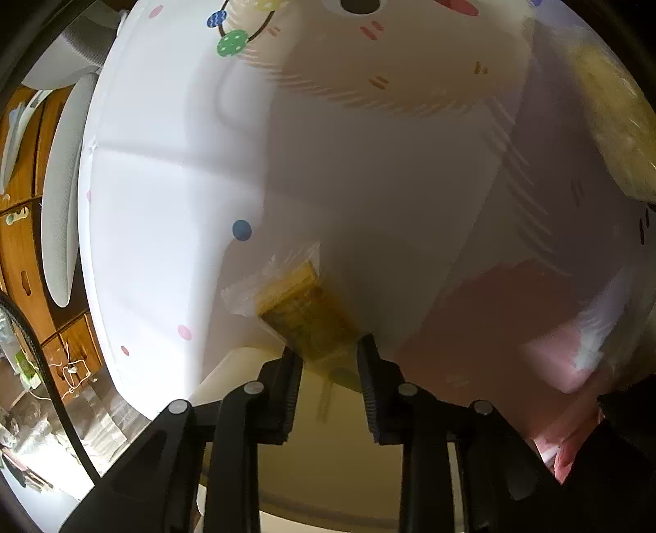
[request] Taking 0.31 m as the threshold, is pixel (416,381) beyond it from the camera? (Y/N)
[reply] N.
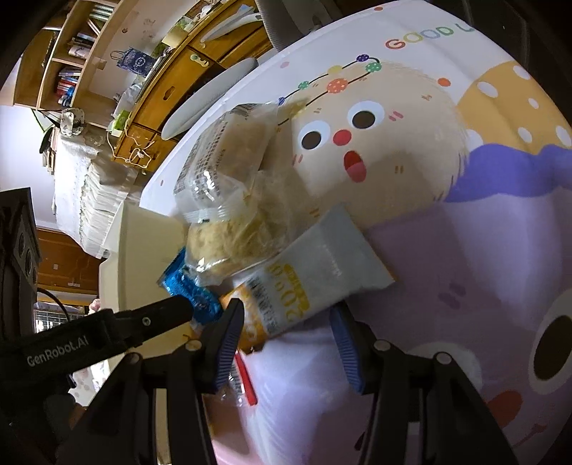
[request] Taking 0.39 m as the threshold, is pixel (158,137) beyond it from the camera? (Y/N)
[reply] Y.
